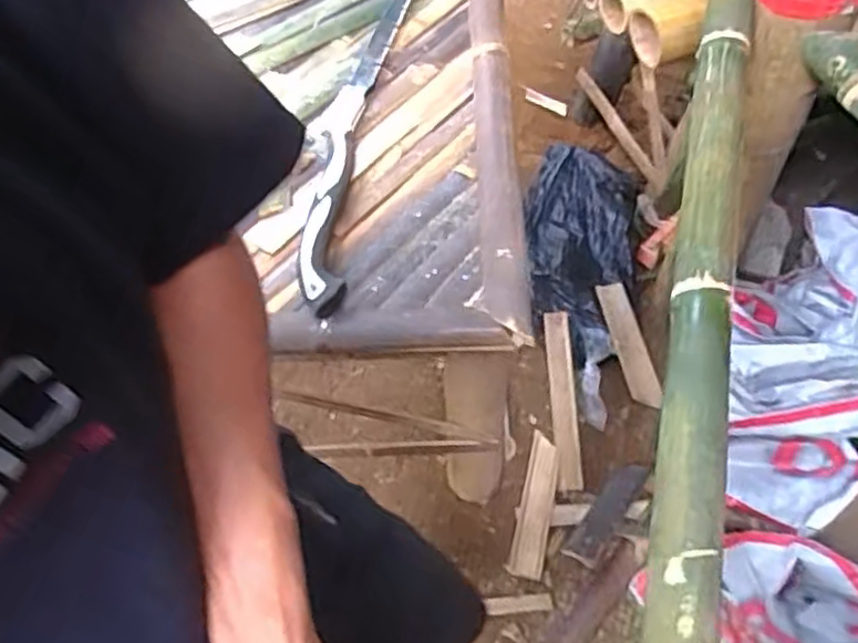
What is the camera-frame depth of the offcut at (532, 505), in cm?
127.0
